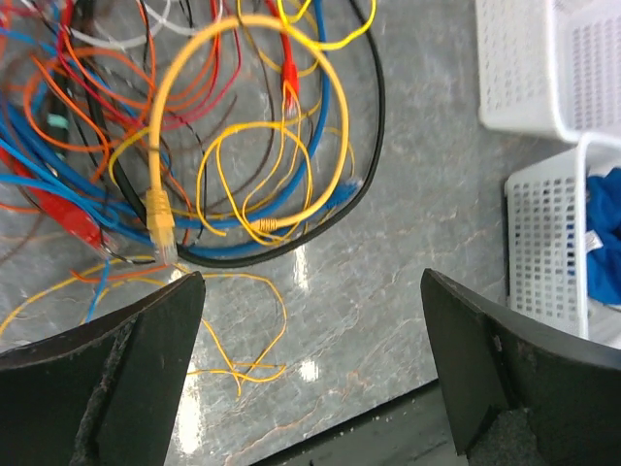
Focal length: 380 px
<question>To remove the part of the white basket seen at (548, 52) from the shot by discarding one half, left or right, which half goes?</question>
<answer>right</answer>
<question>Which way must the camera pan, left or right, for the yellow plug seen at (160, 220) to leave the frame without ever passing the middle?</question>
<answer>right</answer>
